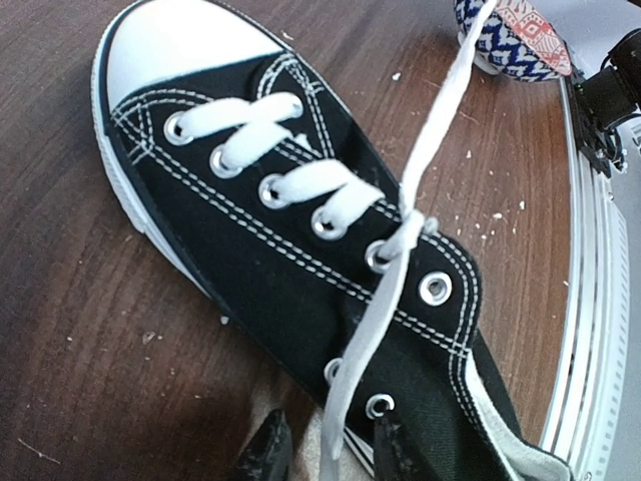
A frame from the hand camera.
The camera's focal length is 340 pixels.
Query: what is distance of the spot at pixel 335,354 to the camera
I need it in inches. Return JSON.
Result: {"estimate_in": 3.6}
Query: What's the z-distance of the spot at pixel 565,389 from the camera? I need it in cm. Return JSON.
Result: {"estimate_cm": 17.9}
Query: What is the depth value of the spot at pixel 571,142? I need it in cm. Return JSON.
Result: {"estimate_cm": 27.0}
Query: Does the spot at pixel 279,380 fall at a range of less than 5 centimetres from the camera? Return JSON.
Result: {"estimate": false}
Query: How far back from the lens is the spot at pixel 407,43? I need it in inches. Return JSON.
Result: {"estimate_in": 7.8}
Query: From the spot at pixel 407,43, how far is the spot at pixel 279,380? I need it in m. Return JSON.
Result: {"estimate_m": 0.218}
